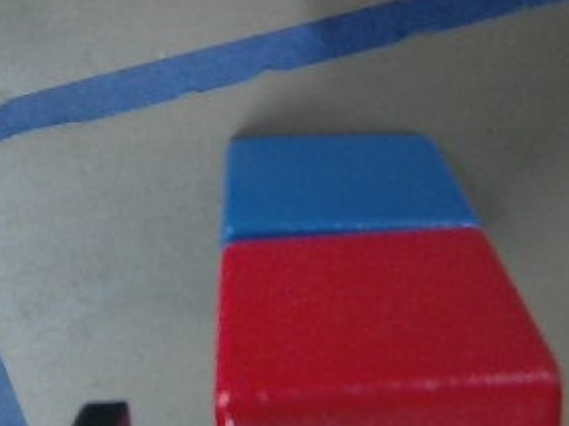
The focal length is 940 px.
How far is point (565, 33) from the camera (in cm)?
21.6
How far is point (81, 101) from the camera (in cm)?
21.4
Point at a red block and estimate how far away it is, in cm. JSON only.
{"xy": [391, 392], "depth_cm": 12.9}
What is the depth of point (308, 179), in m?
0.195
